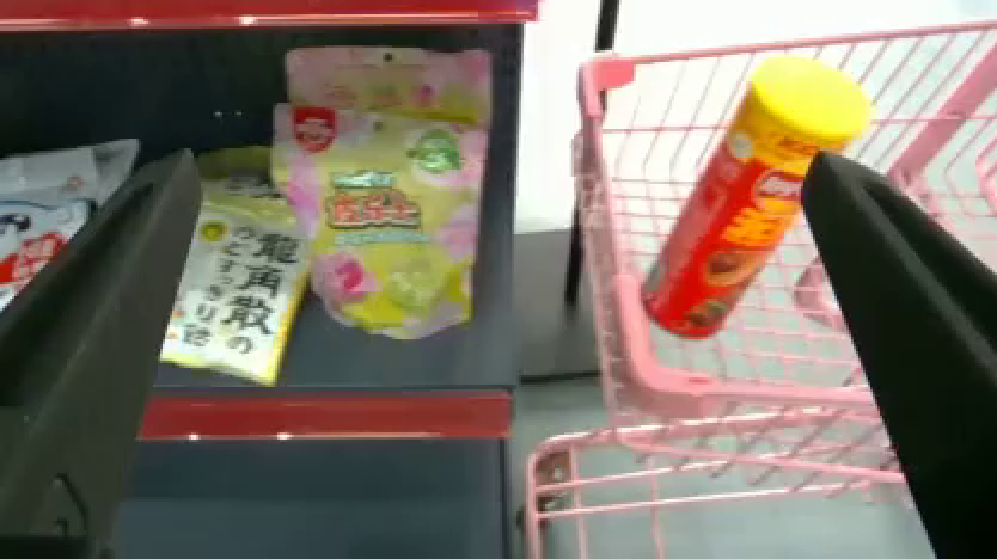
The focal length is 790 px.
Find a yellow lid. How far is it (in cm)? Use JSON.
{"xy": [809, 96], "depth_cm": 44.1}
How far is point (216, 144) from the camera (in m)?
0.839
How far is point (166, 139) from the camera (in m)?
0.832
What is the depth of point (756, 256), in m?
0.504
